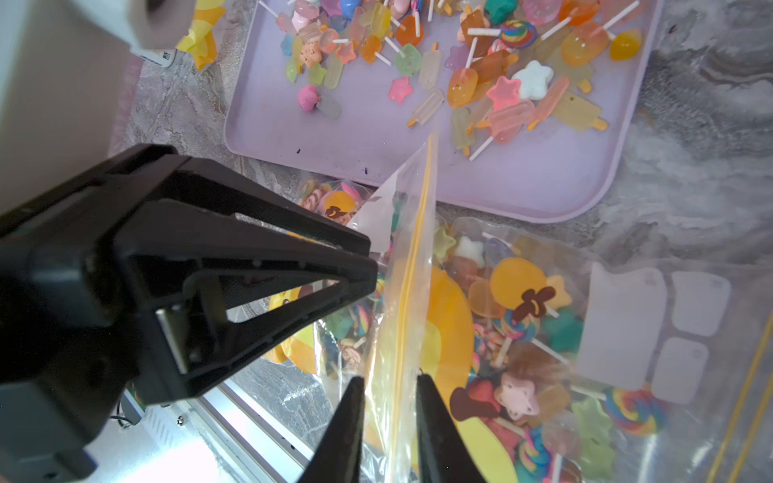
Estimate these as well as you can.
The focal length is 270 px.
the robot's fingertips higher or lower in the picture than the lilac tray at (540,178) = lower
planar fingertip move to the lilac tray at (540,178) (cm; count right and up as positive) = 9.9, 4.0
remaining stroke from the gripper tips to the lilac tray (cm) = 11.3
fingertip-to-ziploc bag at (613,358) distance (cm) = 10.7
